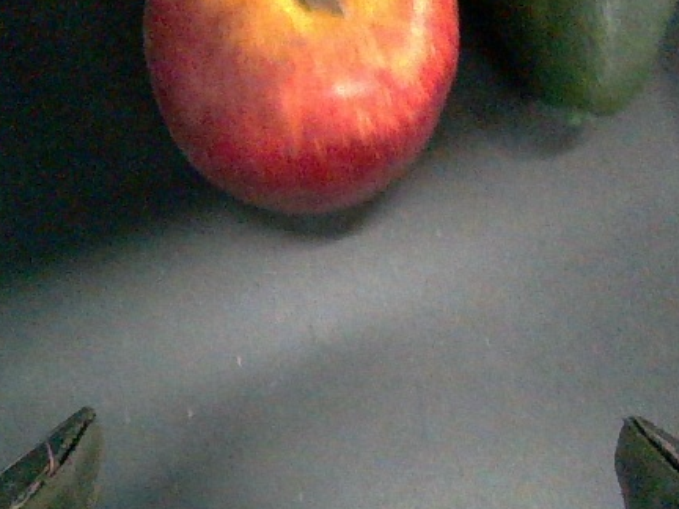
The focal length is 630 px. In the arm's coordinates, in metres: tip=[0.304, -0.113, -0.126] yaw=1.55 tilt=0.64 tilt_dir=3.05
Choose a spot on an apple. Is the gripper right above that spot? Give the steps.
Apple: pixel (302, 52)
Where the gripper would land: (313, 403)
Gap right in the image ≈ -0.009 m
Gap up in the image ≈ 0.072 m
Image right, in the arm's axes = (cos(yaw), sin(yaw)) = (cos(1.55), sin(1.55)) = (0.021, 1.000)
Image up, in the arm's axes = (-sin(yaw), cos(yaw)) = (-1.000, 0.021)
Move = gap right × image right + gap up × image up = -0.009 × (0.021, 1.000) + 0.072 × (-1.000, 0.021) = (-0.072, -0.007) m
Target = tip + move = (0.304, -0.113) + (-0.072, -0.007) = (0.232, -0.120) m
Length of the move = √((-0.072)² + (-0.007)²) = 0.072 m
Lined up (within 0.02 m)? 0.072 ≥ 0.02, so no
